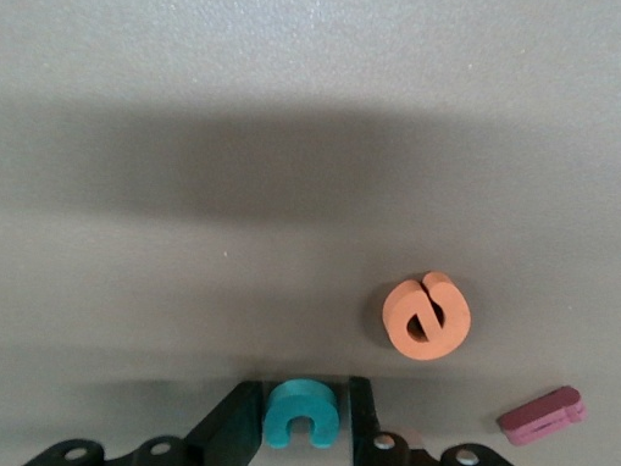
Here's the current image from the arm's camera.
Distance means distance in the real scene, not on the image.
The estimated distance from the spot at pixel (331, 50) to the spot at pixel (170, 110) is five centimetres.
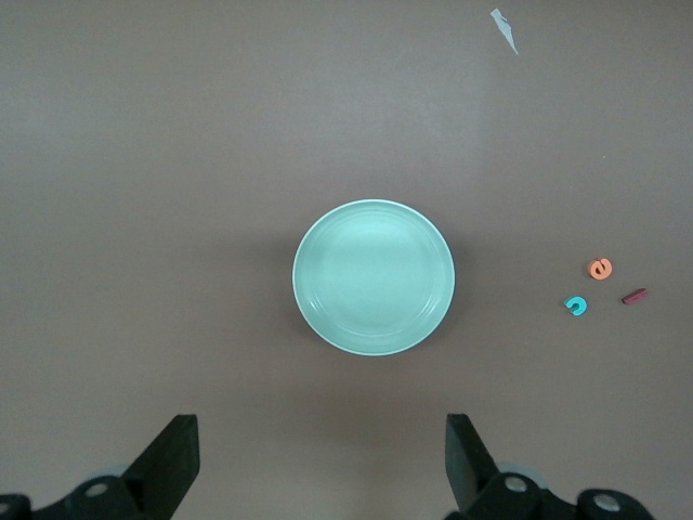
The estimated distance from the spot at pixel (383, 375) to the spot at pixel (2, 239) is fifty-four centimetres.
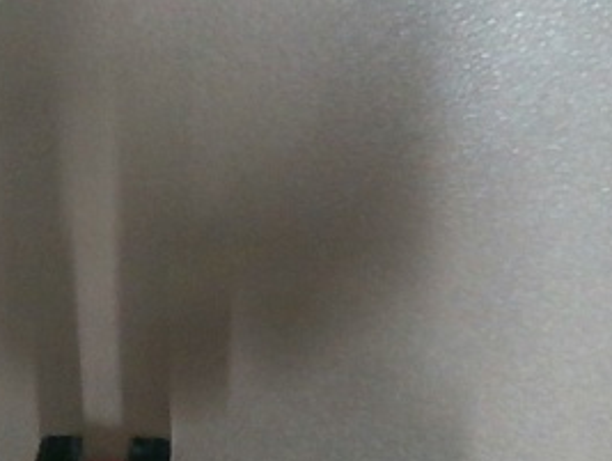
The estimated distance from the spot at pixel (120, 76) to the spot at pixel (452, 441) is eight centimetres.
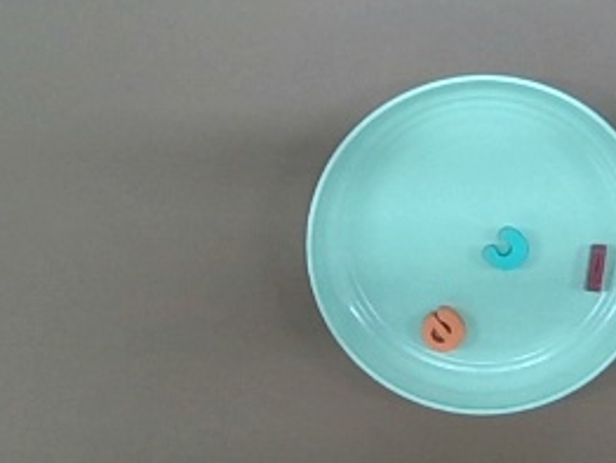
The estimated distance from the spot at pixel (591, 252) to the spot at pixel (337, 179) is fifteen centimetres.
